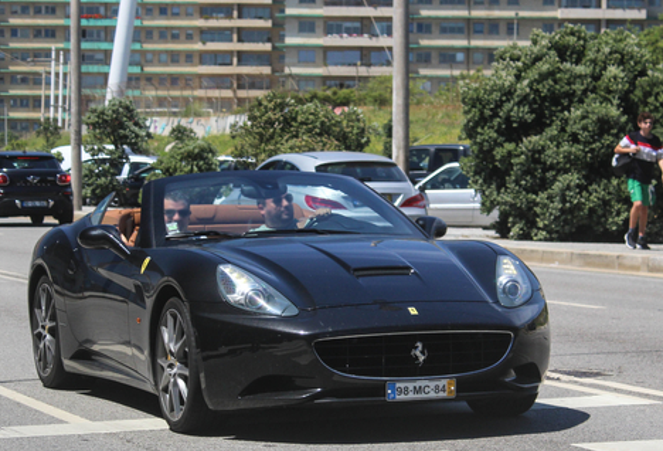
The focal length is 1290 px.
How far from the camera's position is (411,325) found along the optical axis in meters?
5.90

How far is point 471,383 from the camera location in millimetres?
6091

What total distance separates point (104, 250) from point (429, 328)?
7.57 ft

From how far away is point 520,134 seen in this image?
22.3 m

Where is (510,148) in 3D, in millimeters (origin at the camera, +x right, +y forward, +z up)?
(3035, 21810, 1308)

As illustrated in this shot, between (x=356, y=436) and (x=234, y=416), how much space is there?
639mm

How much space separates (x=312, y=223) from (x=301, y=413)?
1.35 meters

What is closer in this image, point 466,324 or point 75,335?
point 466,324

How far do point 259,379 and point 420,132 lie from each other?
62.1 metres

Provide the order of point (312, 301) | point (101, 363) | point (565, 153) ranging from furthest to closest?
1. point (565, 153)
2. point (101, 363)
3. point (312, 301)

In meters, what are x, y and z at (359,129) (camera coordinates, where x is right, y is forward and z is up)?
(0.74, 34.63, 2.57)

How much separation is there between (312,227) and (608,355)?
328 cm

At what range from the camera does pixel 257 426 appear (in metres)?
6.58

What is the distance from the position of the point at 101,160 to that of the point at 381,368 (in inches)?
1234

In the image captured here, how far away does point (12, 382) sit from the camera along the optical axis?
325 inches

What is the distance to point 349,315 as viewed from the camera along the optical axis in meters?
5.89

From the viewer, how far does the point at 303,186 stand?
742 cm

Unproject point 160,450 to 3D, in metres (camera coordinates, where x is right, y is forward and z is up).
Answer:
(-0.79, 5.94, -1.04)

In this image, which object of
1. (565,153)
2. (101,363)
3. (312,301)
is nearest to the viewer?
(312,301)

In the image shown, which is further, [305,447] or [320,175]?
[320,175]

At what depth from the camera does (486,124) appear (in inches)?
879

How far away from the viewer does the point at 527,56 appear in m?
22.5

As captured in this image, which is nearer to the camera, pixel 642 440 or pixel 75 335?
pixel 642 440
